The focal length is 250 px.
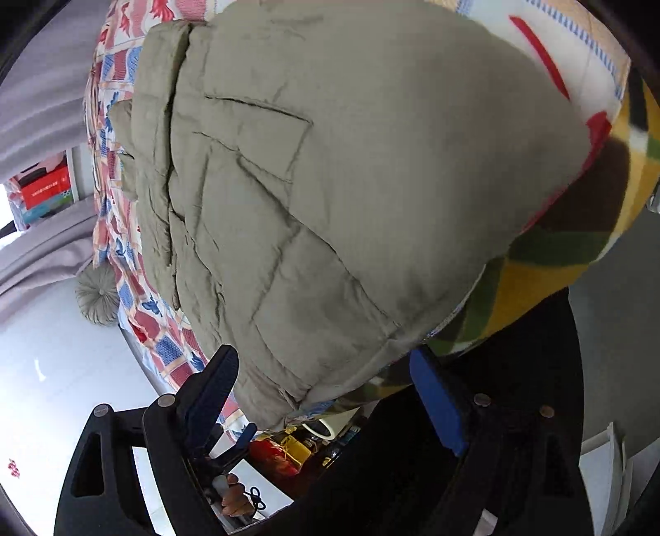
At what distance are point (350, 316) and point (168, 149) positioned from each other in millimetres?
295

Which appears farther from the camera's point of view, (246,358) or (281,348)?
(246,358)

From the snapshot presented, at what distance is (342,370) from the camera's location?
14.1 cm

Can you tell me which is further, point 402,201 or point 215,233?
point 215,233

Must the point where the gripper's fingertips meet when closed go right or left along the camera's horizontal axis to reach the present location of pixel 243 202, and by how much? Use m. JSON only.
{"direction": "left", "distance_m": 0.050}

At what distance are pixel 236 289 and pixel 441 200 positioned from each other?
16.7 cm

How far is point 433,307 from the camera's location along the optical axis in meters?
0.093

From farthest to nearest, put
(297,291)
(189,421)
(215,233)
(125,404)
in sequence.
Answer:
(125,404), (215,233), (297,291), (189,421)

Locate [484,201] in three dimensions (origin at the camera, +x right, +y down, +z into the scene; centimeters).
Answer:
(4.9, -2.5, 6.3)

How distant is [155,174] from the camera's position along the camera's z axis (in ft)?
0.873

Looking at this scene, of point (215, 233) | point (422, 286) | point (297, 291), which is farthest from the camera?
point (215, 233)

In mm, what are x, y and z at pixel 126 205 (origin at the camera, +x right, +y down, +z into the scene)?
(-566, -218, 547)

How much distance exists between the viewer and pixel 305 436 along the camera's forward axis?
1.155m

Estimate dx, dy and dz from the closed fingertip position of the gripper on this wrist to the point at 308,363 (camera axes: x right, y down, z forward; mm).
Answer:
(-10, 15, 26)

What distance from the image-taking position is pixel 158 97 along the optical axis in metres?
0.190

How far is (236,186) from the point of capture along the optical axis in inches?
5.84

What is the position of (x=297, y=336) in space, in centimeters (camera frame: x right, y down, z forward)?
(-1.6, 3.3, 15.1)

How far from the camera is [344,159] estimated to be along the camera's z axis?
0.294ft

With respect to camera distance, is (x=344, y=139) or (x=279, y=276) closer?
(x=344, y=139)

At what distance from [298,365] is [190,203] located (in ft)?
0.636

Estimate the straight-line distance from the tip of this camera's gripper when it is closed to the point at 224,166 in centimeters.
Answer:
13.8

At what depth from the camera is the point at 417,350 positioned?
0.108 metres

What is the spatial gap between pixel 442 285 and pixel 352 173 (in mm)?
53

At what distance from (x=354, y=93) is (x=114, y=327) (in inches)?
58.53

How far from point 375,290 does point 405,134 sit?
0.061 meters

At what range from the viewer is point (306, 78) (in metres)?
0.084

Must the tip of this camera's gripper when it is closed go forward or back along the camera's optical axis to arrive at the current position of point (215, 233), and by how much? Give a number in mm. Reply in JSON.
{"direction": "forward", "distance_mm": 69}
